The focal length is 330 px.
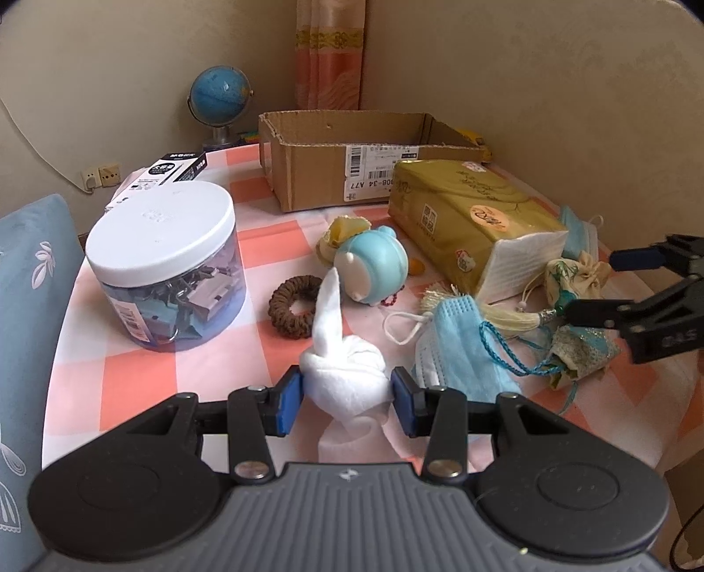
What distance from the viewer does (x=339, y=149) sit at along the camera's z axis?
0.27 m

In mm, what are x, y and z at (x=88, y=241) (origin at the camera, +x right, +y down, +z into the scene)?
(-156, -33, 149)

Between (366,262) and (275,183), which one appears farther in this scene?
(275,183)

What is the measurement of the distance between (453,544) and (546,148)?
0.50 metres

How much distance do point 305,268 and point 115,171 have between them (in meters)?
1.23

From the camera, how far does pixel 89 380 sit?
15.9cm

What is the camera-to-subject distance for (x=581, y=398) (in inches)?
6.63

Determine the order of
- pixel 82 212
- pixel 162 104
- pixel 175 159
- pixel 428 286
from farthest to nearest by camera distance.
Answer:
pixel 82 212 > pixel 162 104 > pixel 175 159 > pixel 428 286

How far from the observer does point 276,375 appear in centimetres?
18.0

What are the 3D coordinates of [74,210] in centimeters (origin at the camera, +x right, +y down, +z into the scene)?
(-113.5, -35.3, 97.2)

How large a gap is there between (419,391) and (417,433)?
0.02 m

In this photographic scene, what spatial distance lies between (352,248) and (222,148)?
3.247ft

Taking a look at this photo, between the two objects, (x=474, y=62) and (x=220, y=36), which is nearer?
(x=474, y=62)

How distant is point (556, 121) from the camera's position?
34.5cm

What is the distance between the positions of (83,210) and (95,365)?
1.31 m

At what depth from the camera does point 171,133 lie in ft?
3.27

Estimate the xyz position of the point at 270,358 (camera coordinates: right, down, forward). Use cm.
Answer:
(-4.6, 3.7, 18.9)

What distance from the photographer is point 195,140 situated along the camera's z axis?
1055 mm

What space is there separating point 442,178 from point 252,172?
0.24 m

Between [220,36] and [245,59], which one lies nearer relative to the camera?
[220,36]

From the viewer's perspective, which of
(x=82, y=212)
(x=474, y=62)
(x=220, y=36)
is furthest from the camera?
(x=82, y=212)

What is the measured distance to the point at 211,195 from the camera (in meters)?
0.19

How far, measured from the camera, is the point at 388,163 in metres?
0.29
